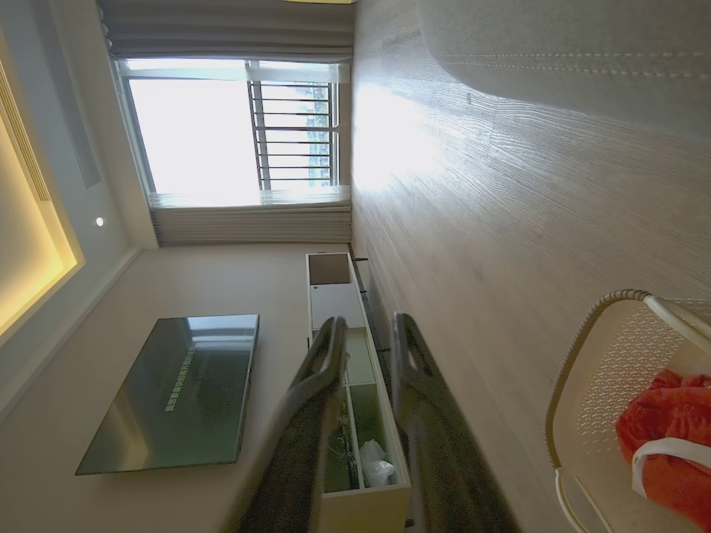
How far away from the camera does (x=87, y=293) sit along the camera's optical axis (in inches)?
125.28

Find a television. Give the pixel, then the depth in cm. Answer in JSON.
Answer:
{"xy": [178, 392], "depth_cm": 205.3}

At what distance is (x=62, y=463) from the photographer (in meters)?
1.81

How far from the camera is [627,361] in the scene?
42.6 centimetres

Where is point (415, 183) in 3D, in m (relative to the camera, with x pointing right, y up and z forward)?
(0.263, 0.355, 1.594)

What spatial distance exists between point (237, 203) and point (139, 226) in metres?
1.00

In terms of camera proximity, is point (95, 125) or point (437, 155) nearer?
point (437, 155)

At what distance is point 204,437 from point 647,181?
6.476ft

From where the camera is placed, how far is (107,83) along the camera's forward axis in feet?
10.16

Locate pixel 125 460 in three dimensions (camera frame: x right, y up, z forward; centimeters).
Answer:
(-106.5, -90.3, 170.8)

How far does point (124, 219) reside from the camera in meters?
3.63

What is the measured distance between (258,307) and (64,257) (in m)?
1.68

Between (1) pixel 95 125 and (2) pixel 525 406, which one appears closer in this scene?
(2) pixel 525 406

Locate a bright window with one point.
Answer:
(225, 126)

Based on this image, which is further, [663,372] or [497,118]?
[497,118]

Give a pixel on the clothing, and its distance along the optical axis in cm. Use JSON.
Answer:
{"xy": [677, 423], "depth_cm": 39.6}

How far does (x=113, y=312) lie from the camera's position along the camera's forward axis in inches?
114.14

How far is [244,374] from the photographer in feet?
7.10

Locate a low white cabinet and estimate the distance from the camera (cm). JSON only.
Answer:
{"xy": [336, 295], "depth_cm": 234.1}

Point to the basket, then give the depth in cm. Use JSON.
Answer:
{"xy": [599, 356], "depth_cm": 42.4}

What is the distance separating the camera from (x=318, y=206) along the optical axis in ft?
12.19

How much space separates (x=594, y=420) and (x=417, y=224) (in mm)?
1202
